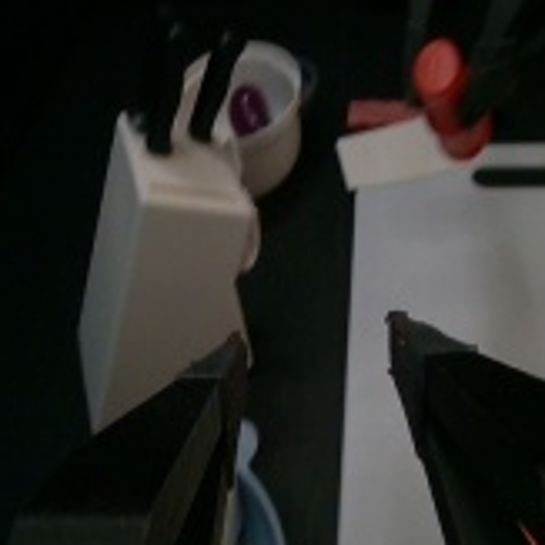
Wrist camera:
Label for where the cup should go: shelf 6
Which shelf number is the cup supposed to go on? Shelf 6
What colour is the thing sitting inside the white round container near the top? Purple
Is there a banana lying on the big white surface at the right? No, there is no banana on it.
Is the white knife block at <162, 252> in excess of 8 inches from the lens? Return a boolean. true
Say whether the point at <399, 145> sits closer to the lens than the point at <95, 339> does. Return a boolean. false
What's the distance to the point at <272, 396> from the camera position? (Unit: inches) 13.4 inches
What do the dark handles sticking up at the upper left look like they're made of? Black plastic, it seems
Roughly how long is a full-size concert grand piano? About 2.7 metres
